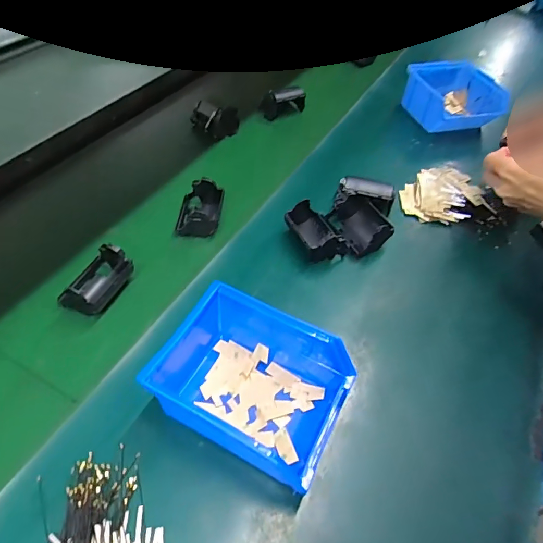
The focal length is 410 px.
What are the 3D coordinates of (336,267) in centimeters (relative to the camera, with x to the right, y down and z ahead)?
(7.7, -0.5, 48.6)

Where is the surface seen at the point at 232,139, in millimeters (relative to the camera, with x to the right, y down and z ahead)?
(-62, -208, 655)

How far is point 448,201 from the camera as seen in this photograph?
534 millimetres

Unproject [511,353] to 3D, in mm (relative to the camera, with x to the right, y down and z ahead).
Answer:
(239, 81, 411)

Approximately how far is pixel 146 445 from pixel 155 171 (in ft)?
1.339

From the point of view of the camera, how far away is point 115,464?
0.321 m

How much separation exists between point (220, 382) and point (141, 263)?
17.9 cm

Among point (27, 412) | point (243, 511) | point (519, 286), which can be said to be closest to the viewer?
point (243, 511)

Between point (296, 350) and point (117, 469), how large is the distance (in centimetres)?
16.9

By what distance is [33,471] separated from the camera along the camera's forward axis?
313mm

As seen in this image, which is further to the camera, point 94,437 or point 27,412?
point 27,412

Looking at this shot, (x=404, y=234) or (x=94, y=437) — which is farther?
(x=404, y=234)

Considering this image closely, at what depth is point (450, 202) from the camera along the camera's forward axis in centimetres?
53.4

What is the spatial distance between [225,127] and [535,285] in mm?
480

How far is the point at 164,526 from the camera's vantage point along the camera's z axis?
0.299 metres

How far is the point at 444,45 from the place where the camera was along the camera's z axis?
914 mm

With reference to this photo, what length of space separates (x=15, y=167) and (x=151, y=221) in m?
0.221

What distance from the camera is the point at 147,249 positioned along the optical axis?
19.15 inches

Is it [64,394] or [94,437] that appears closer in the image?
[94,437]

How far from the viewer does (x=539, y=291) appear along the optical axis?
1.523 feet

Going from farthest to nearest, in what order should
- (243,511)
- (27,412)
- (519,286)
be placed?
(519,286)
(27,412)
(243,511)

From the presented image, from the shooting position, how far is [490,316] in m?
0.443

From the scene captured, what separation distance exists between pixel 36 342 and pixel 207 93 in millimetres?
537
